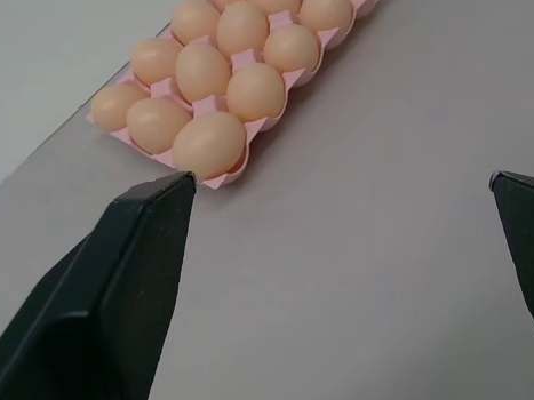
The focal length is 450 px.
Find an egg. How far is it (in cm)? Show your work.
Position in the image: (208, 145)
Edges: (173, 146), (245, 146)
Span in the image = 245 - 173 = 72 px
Physical span ≈ 4.7 cm
Distance = focal length * physical span / span in the image = 450 * 4.7 / 72 = 29.4 cm
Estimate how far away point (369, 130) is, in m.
0.311
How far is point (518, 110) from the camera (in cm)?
29.3
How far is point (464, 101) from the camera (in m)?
0.306
